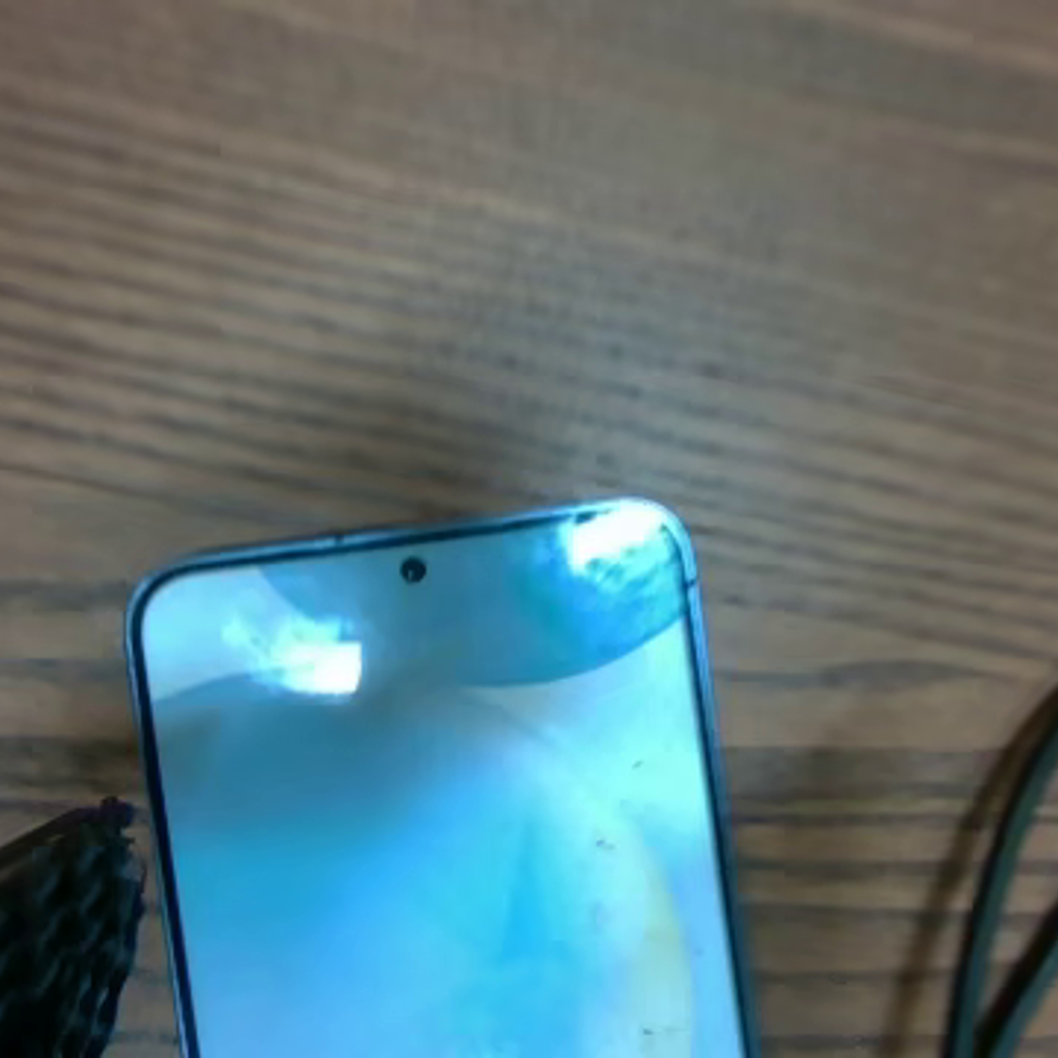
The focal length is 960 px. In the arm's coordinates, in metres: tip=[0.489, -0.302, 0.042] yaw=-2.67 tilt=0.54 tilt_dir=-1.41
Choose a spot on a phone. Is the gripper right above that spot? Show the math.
Phone: pixel (424, 700)
Going straight down, the gripper lands at: (545, 794)
Error right in the image ≈ -0.016 m
Error up in the image ≈ 0.013 m
Image right, in the arm's axes = (cos(yaw), sin(yaw)) = (cos(-2.67), sin(-2.67)) = (-0.891, -0.454)
Image up, in the arm's axes = (-sin(yaw), cos(yaw)) = (0.454, -0.891)
Move = error right × image right + error up × image up = -0.016 × (-0.891, -0.454) + 0.013 × (0.454, -0.891) = (0.020, -0.004) m
New position = tip + move = (0.489, -0.302) + (0.020, -0.004) = (0.509, -0.306) m
Distance to move = √(0.020² + (-0.004)²) = 0.02040 m
Lined up (within 0.02 m)? 0.02040 ≥ 0.02, so no
